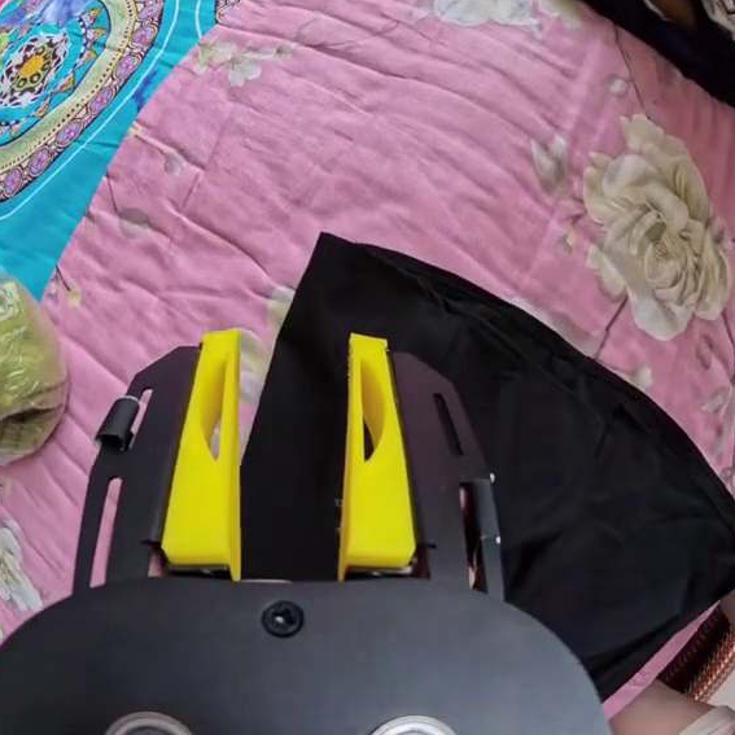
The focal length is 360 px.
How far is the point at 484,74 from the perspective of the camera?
19.5 centimetres

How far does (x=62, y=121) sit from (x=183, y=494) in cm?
31.7

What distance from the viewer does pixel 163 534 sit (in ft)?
0.20

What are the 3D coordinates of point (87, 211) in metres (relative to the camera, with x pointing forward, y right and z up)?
(0.190, -0.194, 0.108)

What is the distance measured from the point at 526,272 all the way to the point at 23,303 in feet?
1.02

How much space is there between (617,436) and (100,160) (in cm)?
42.1

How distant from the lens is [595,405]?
22.9cm

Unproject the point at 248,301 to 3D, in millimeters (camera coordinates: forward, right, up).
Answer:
(203, -69, 38)

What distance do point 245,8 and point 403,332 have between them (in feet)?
0.90

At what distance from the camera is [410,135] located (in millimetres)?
198

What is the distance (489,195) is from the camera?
0.675 ft

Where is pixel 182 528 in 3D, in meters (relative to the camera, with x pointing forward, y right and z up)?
(0.062, -0.035, -0.032)

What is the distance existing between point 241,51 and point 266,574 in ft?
1.20

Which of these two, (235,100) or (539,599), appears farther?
(539,599)

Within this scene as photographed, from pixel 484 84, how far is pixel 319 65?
11.2cm

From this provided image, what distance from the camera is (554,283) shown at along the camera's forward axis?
0.723 ft

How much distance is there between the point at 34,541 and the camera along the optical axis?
0.707 ft

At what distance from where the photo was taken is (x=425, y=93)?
0.20 meters

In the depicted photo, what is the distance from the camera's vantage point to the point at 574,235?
0.714 ft
